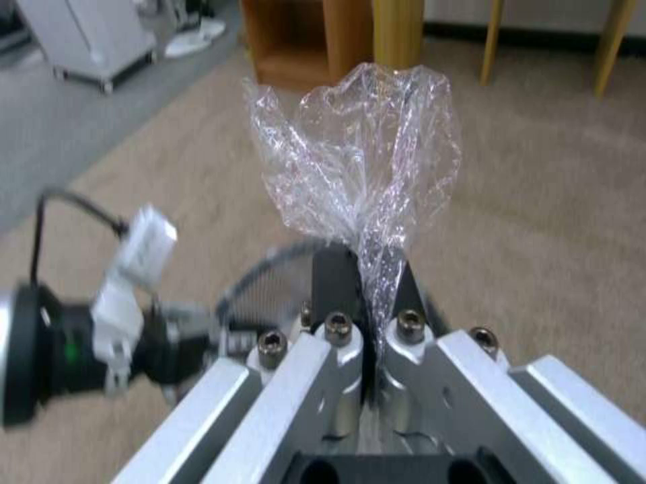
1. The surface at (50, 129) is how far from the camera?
That's 1.51 metres.
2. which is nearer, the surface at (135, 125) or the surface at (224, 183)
the surface at (224, 183)
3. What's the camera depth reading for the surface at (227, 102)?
Looks like 1.39 metres.
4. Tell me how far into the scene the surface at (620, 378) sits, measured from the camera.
Looks like 0.58 metres.
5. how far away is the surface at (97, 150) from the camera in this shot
Estimated at 1.32 metres.
